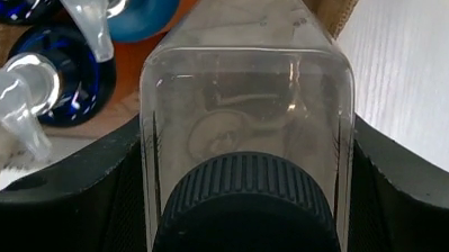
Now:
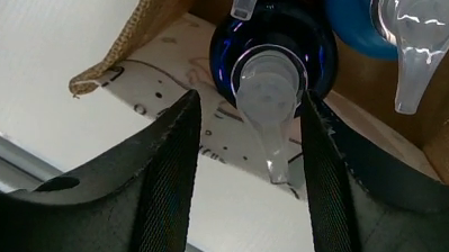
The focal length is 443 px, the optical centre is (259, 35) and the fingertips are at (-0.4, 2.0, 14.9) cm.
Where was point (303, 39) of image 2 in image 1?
[73, 51]
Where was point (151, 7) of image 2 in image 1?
out of view
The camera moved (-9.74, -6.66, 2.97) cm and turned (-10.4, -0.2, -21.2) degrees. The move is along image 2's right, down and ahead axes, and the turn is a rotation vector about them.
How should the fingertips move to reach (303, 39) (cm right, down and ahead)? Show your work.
Match in image 1: (73, 51)
Lens distortion: small
Without the rotation = (73, 51) rotated by (10.4, 0.2, 21.2) degrees = (92, -98)
Disparity in x = 92 - 303 = -211 px
Pixels from centre = 92 - 259 = -167 px
Depth = (focal length × move right - pixels from centre × move ahead) / disparity = (443 × (-9.74) - (-167) × 2.97) / (-211) = (-4314.82 - (-495.99)) / (-211) = -3818.83 / (-211) = 18.1 cm
Right of the camera = (x - centre x) × depth / focal length = (303 - 259) × 18.1 / 443 = 1.8 cm
Down from the camera = (y - centre y) × depth / focal length = (39 - 35) × 18.1 / 443 = 0.2 cm
Offset = (right, down, depth) - fingertips = (1.8, 0.2, 18.1) - (-0.4, 2.0, 14.9) = (2.2, -1.8, 3.2) cm
Between the fingers? no
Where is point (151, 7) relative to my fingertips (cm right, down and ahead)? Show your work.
Match in image 1: out of view, so can't triangulate
Estimated depth ≈ 16.5 cm
Right of the camera = (x - centre x) × depth / focal length = (151 - 259) × 16.5 / 443 = -4.0 cm
Down from the camera = (y - centre y) × depth / focal length = (7 - 35) × 16.5 / 443 = -1.0 cm
Offset = (right, down, depth) - fingertips = (-4.0, -1.0, 16.5) - (-0.4, 2.0, 14.9) = (-3.6, -3.0, 1.6) cm
Between the fingers? no
